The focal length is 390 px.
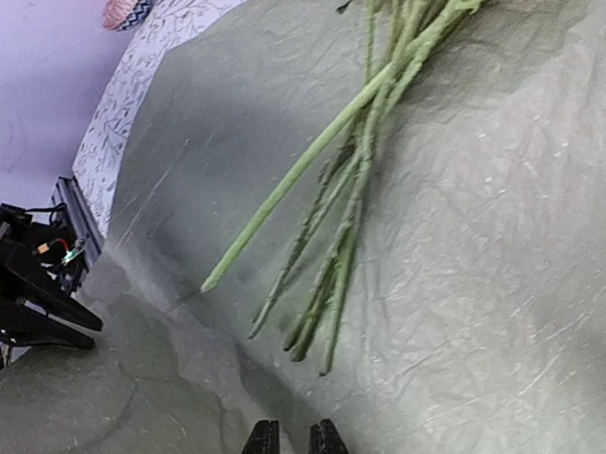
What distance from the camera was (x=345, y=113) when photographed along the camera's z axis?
0.209 metres

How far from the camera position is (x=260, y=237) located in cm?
27.6

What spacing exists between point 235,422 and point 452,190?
0.201 m

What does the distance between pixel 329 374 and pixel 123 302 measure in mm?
193

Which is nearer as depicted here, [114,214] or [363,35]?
[363,35]

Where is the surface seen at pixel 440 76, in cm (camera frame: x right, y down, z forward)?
(8.1, -8.8, 20.7)

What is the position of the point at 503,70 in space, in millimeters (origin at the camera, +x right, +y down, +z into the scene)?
(107, -83, 178)

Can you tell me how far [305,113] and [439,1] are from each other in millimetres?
123

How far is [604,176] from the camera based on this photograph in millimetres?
147

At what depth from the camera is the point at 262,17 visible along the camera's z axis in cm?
34.2

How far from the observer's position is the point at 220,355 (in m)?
0.272

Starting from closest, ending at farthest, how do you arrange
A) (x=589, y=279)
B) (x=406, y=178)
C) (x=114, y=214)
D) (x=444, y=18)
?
(x=589, y=279), (x=444, y=18), (x=406, y=178), (x=114, y=214)

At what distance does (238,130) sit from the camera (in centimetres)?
31.1

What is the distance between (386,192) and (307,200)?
5.9 centimetres

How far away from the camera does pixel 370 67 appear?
0.801ft

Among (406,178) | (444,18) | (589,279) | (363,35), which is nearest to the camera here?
(589,279)

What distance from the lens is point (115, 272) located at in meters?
0.350

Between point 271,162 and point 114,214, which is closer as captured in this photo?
point 271,162

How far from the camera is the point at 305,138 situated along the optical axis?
268mm

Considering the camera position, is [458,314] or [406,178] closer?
[458,314]

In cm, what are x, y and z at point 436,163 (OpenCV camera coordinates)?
(7.0, -3.3, 19.7)

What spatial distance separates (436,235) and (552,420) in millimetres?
110

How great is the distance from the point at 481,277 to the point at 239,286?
0.168 m
